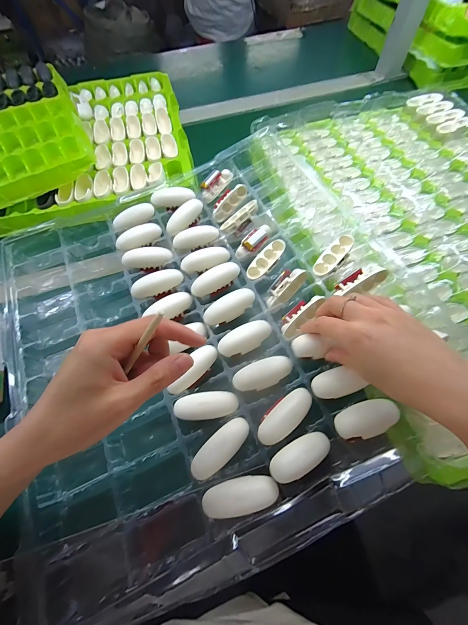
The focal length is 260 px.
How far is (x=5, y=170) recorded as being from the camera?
1.421 ft

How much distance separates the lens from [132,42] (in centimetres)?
151.6

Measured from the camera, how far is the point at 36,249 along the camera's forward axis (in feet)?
1.360

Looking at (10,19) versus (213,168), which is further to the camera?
(10,19)

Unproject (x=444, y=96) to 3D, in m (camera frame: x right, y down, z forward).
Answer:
(0.406, -0.416, 0.502)

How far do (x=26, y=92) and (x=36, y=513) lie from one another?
2.409 feet

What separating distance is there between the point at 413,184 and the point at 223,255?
0.340 m

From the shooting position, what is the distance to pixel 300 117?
49.5 cm

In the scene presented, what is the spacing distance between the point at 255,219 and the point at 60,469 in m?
0.386

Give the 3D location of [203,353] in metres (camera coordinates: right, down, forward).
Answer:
(-0.035, 0.047, 0.299)

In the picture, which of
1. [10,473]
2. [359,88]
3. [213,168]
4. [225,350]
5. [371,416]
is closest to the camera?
[10,473]

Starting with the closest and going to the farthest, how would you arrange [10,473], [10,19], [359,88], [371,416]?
[10,473]
[371,416]
[359,88]
[10,19]

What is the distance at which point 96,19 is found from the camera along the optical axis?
4.796 ft

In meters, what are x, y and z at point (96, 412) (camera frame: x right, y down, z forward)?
(-0.080, 0.058, 0.151)

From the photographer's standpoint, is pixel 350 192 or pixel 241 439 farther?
pixel 350 192

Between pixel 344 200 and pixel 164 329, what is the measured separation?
0.375 meters

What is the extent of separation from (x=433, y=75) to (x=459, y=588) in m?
1.346

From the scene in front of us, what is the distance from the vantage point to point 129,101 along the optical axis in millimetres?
568

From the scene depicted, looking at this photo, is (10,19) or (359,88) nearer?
(359,88)

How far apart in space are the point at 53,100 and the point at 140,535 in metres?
0.742

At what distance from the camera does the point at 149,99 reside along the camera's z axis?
0.566 metres

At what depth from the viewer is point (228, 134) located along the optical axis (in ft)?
1.921

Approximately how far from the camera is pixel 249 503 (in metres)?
0.219
